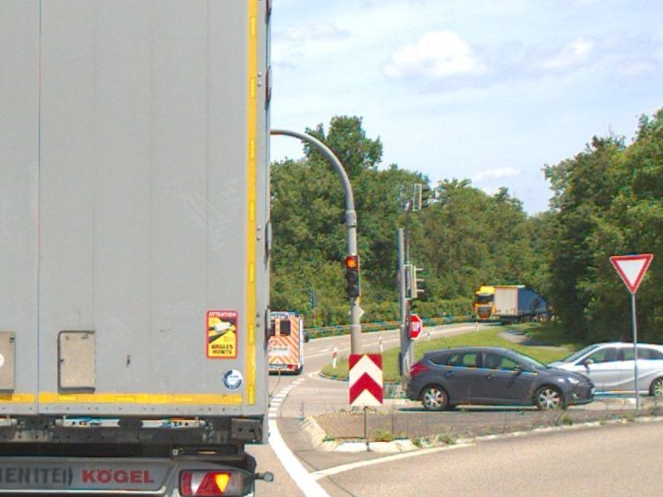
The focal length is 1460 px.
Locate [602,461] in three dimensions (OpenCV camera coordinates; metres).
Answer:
(3.61, 2.73, 20.04)

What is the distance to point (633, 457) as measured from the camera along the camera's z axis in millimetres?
20727

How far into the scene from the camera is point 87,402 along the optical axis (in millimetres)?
7836

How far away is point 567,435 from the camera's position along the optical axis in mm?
24528

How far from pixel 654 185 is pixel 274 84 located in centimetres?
6124

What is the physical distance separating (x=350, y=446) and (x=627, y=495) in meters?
6.68

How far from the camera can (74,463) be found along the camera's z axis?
39.5ft

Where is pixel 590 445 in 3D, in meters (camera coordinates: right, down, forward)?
(3.93, 2.88, 22.77)

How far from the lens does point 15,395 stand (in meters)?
7.78

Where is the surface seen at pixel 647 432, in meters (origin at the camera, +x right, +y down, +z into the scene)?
(5.29, 2.99, 25.42)

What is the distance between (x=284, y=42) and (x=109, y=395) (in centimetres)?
205

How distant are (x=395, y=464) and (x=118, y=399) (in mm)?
11575

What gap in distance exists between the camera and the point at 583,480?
1730 cm

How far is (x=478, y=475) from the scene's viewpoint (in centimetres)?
1772

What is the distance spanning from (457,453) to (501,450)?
97 cm

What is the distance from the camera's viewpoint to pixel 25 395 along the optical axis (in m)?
7.79

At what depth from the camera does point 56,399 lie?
780 centimetres

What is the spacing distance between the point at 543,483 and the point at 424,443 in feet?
18.5
